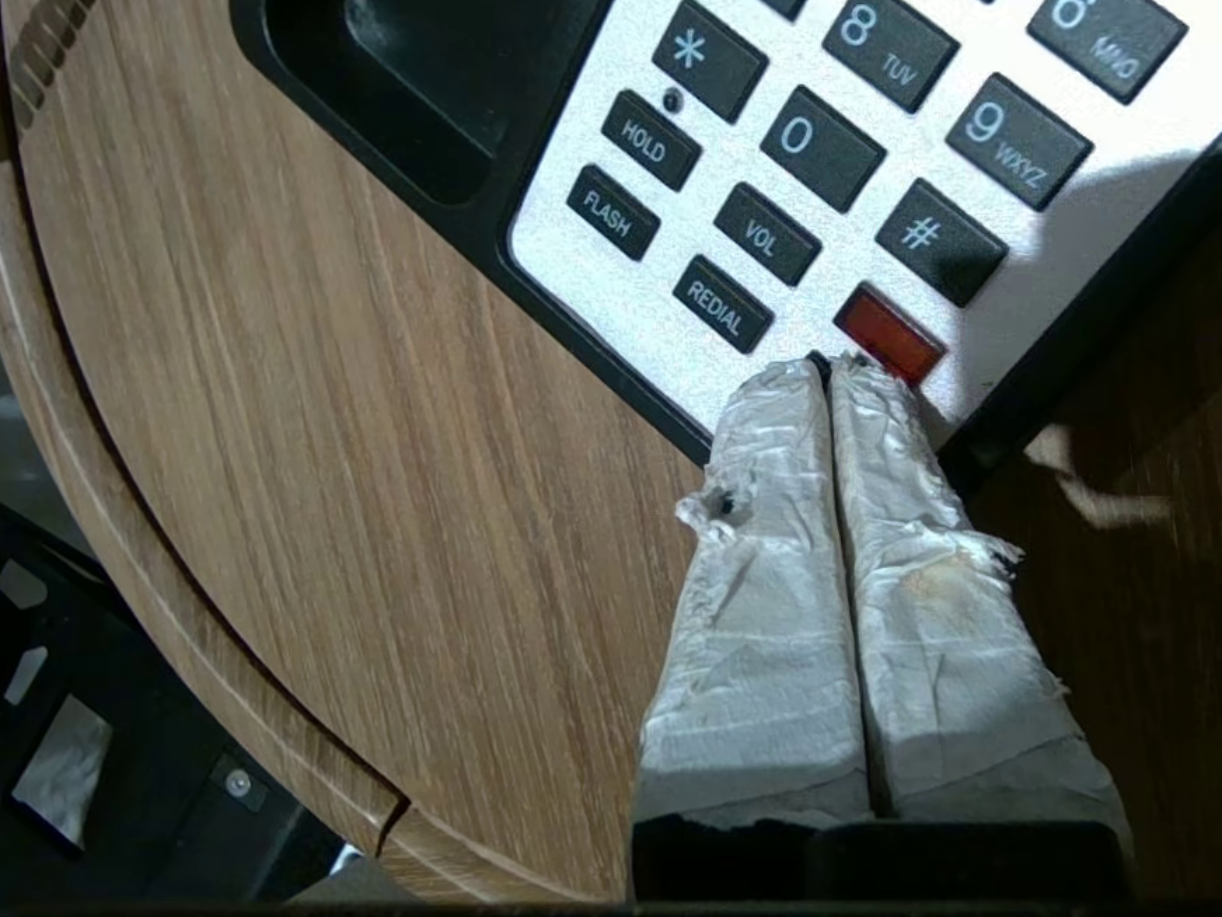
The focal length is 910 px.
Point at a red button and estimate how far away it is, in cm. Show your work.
Position in the image: (869, 320)
Edge pixels: (846, 302), (930, 370)
Size in pixels = sqrt((930 - 846)**2 + (370 - 302)**2) = 108 px
Real size ~ 1.5 cm
Depth = focal length * real size / size in pixels = 910 * 1.5 / 108 = 12.6 cm
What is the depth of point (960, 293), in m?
0.116
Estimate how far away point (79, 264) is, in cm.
22.2
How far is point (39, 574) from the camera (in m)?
0.427
